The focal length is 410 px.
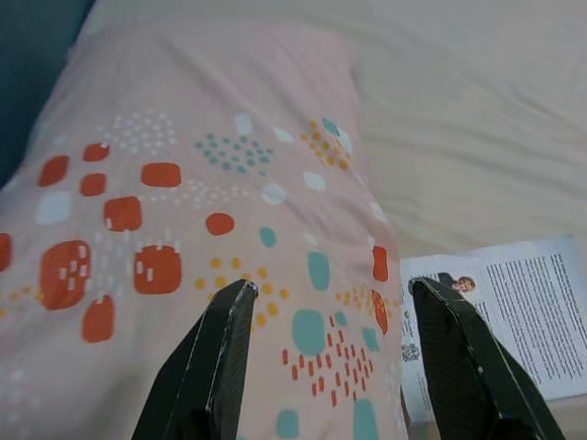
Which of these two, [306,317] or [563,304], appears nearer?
[306,317]

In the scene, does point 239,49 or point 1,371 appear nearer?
point 1,371

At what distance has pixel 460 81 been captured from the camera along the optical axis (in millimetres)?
609

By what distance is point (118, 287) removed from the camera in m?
0.263

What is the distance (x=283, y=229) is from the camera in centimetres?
30.2

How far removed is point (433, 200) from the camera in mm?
468

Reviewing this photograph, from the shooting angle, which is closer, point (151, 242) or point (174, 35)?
point (151, 242)

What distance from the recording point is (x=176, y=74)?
39.8 centimetres

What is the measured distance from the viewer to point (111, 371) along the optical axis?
9.50 inches

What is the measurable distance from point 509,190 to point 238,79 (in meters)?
0.331

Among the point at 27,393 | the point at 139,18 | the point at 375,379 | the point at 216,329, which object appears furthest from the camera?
the point at 139,18

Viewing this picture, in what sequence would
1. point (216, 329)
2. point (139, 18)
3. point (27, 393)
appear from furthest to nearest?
point (139, 18)
point (27, 393)
point (216, 329)

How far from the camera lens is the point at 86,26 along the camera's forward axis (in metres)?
0.685

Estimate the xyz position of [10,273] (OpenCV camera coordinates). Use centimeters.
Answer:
(-17.7, 3.4, 26.4)

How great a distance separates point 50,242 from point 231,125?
6.48 inches

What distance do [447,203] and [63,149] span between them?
1.249ft

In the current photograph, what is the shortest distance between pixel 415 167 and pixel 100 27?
547mm

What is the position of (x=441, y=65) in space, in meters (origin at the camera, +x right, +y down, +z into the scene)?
(0.228, -0.240, 0.634)

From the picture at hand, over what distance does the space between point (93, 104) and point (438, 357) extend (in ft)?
1.223

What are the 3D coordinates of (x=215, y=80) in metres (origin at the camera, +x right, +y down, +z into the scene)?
(-0.073, -0.133, 0.396)

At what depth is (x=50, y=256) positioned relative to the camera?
0.271 meters

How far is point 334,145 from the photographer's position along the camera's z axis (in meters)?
0.380

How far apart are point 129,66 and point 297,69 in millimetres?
167
